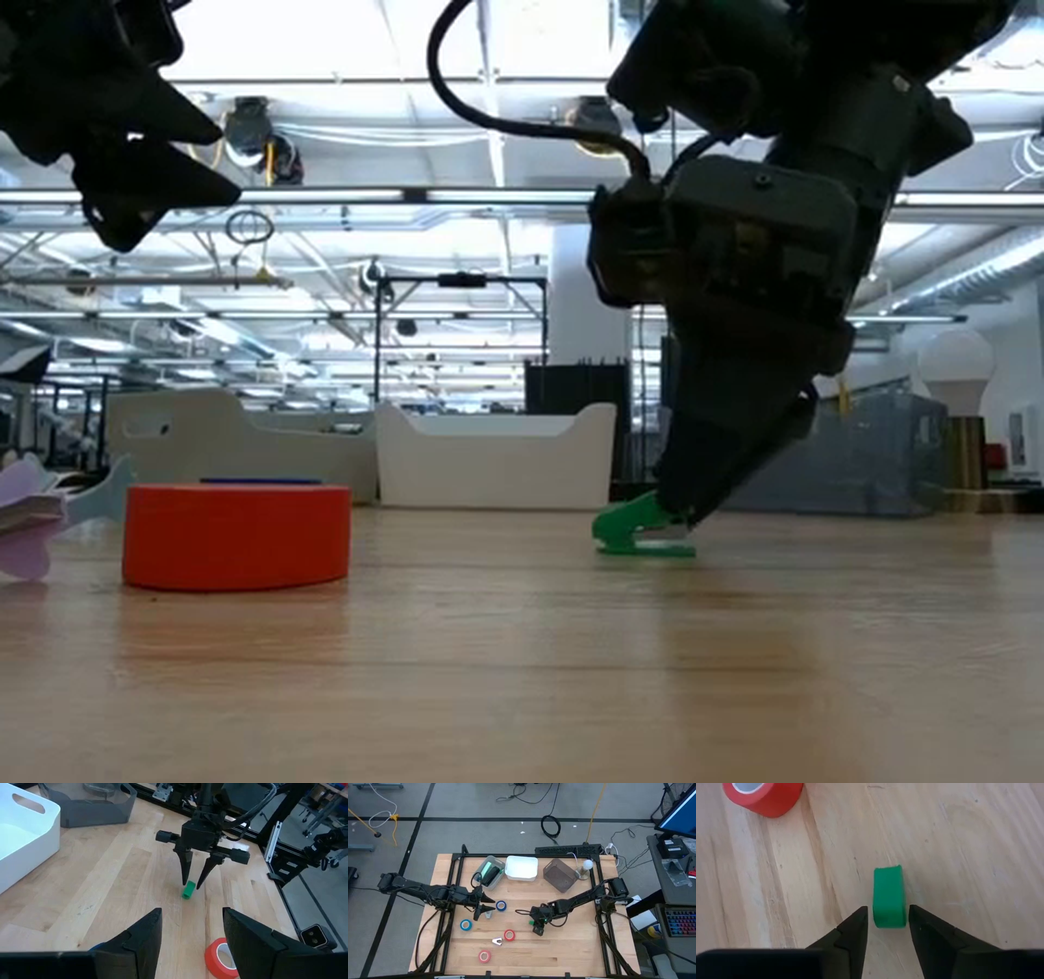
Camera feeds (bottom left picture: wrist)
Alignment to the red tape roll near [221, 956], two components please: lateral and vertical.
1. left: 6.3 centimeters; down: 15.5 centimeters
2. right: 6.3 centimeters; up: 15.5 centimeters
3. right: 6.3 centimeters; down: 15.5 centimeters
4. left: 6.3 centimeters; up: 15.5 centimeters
3
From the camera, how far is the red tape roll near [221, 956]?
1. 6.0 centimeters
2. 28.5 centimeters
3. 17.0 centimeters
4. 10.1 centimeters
2
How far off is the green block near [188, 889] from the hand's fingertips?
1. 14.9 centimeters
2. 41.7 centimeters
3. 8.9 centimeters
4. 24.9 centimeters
4
